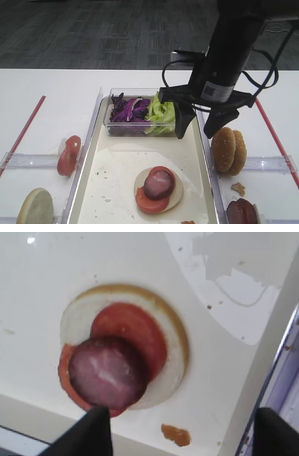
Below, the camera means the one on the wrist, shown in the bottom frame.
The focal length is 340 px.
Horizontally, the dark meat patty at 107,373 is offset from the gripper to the left.
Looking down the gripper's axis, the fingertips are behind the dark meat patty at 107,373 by 9 cm.
